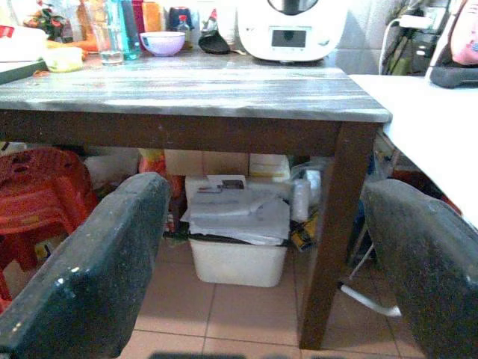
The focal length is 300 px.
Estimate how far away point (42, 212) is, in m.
0.754
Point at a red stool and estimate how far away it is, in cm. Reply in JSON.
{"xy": [47, 196], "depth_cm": 75.6}
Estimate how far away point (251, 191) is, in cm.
101.5
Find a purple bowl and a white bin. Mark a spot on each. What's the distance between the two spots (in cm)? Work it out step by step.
Purple bowl: pixel (160, 43), depth ≈ 86.5 cm
White bin: pixel (226, 263), depth ≈ 94.8 cm
Offset in the image plane ≈ 68.2 cm
Depth offset = 94.8 − 86.5 = 8.3 cm
Total distance = √(offset in the image plane² + depth offset²) = √(68.2² + 8.3²) = 68.7 cm
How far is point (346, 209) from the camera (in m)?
0.571
